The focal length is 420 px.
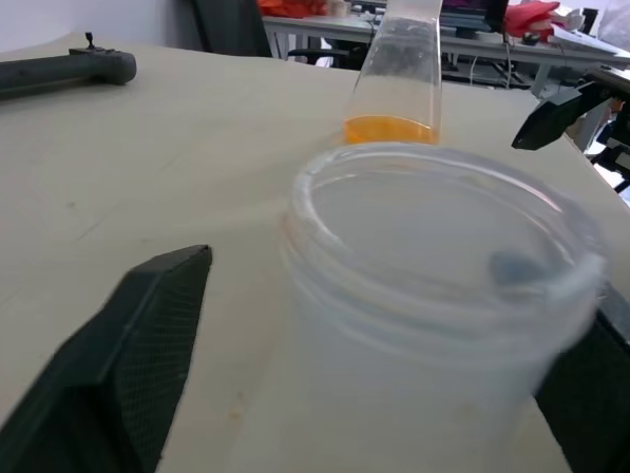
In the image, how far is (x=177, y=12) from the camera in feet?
3.197

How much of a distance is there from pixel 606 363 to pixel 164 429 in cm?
7.4

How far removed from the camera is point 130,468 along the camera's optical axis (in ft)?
0.214

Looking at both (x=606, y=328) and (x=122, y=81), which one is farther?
(x=122, y=81)

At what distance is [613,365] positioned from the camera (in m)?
0.064

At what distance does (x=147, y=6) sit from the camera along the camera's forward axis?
2.903 ft

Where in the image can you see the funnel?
[440,224]

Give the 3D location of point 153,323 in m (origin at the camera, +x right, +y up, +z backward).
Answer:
(-0.026, -0.014, -0.067)

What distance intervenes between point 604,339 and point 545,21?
1.530 meters

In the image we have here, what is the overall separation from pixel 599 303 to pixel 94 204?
310 millimetres

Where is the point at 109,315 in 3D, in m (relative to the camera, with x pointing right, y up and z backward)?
(-0.032, -0.012, -0.065)

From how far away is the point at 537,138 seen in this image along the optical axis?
271 millimetres

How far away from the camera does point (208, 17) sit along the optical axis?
100.2 centimetres

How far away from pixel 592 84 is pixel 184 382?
287mm

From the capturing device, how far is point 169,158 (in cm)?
36.7

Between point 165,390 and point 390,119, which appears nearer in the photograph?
point 165,390

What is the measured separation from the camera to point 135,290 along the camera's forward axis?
0.229 feet

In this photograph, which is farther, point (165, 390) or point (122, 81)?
point (122, 81)
